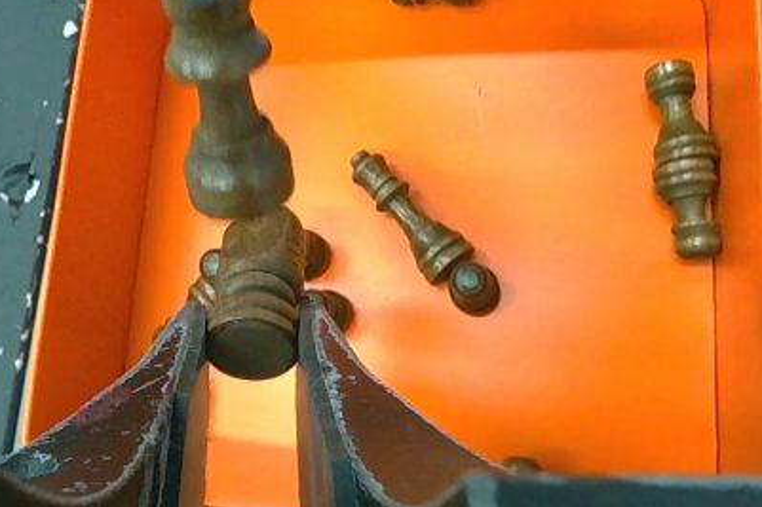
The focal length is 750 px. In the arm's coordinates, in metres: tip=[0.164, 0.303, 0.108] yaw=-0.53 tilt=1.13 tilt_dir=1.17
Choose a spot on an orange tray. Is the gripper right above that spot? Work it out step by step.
Orange tray: pixel (624, 359)
Going straight down, the gripper lands at: (256, 325)
Offset right in the picture ≈ 0.085 m
Offset up in the picture ≈ -0.002 m
Picture right, in the arm's axes = (cos(yaw), sin(yaw)) = (cos(-0.53), sin(-0.53)) = (0.863, -0.506)
Picture up, in the arm's axes = (-sin(yaw), cos(yaw)) = (0.506, 0.863)
Move = offset right * picture right + offset up * picture up = 0.085 * (0.863, -0.506) + (-0.002) * (0.506, 0.863) = (0.072, -0.045) m
Target = tip + move = (0.164, 0.303) + (0.072, -0.045) = (0.236, 0.258) m
Distance to move = sqrt(0.072^2 + (-0.045)^2) = 0.085 m
Lined up (within 0.02 m)? 0.085 >= 0.02, so no
